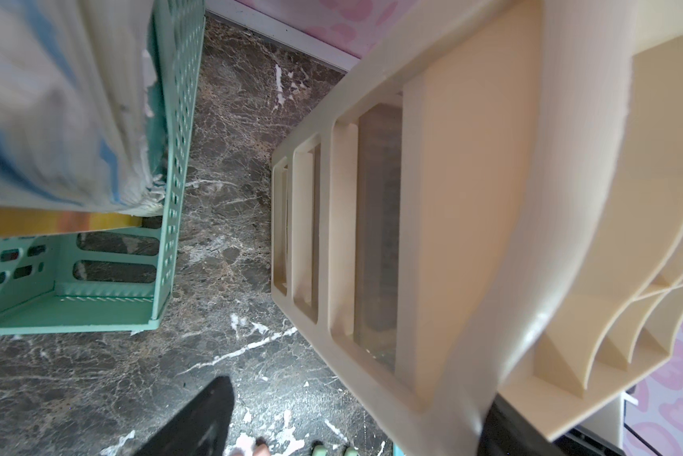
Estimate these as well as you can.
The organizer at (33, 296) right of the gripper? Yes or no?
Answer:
No.
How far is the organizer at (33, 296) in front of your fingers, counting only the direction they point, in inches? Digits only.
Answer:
3.6
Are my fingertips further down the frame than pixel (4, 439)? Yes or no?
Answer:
No.
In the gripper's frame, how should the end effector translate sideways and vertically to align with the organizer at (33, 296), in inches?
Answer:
left: 8.9; down: 1.3
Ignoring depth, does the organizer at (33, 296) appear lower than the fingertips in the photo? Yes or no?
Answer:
No.
